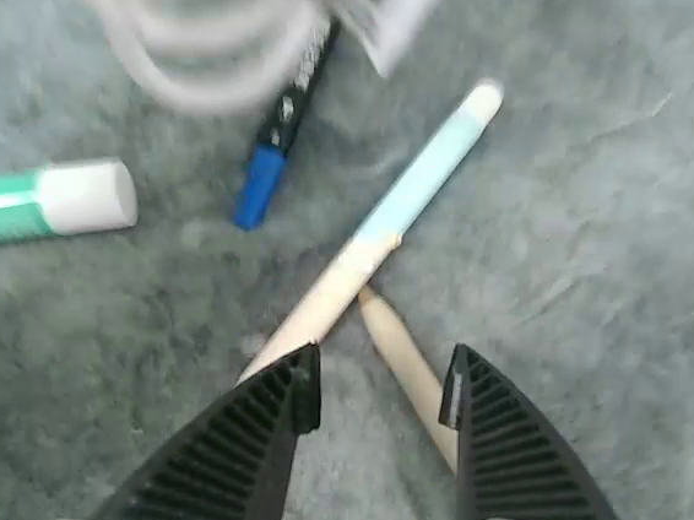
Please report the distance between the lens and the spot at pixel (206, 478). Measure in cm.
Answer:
Approx. 8.9cm.
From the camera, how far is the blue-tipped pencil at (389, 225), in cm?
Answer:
Approx. 17.6cm.
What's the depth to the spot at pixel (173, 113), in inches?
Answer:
Approx. 7.4in.
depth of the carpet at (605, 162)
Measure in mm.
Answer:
Approx. 191mm.
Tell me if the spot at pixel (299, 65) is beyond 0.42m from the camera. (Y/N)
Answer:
N.
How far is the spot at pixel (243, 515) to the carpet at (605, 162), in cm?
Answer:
Approx. 16.7cm.
